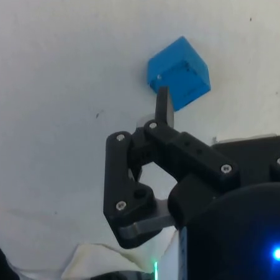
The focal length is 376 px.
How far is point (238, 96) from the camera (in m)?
0.474
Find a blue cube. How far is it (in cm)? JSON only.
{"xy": [177, 73], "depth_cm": 39.0}
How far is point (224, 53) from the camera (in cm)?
43.4
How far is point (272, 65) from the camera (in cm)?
44.8
